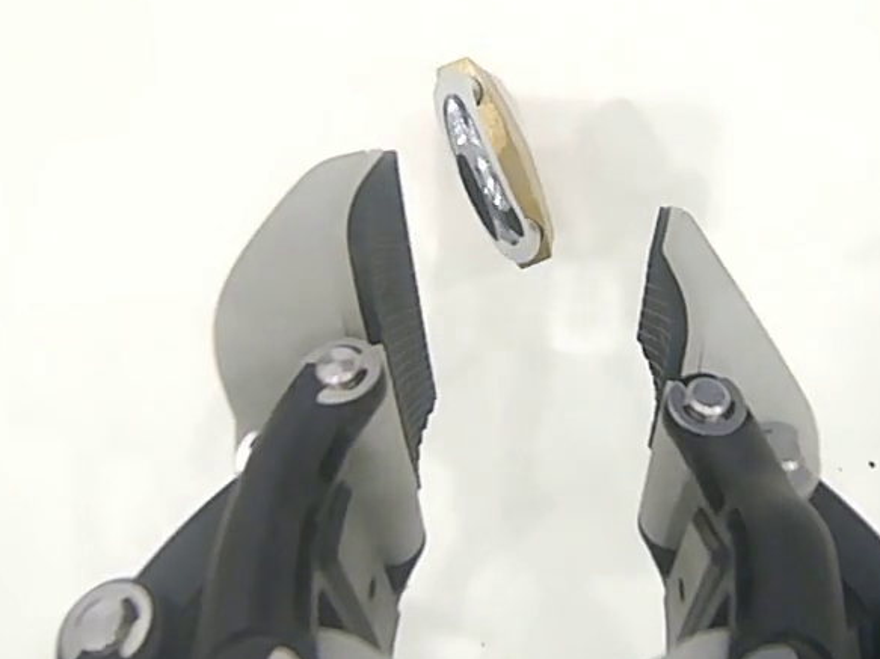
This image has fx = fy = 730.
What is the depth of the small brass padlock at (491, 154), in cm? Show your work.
Real size ≈ 4.1 cm
Opposite edges: (454, 61), (536, 264)
Size in pixels = √((536 - 454)² + (264 - 61)²) = 219 px
Depth = focal length · real size / size in pixels = 730 · 4.1 / 219 = 13.7 cm
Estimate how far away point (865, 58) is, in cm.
17.5
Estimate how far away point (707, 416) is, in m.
0.083
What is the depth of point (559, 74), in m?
0.179
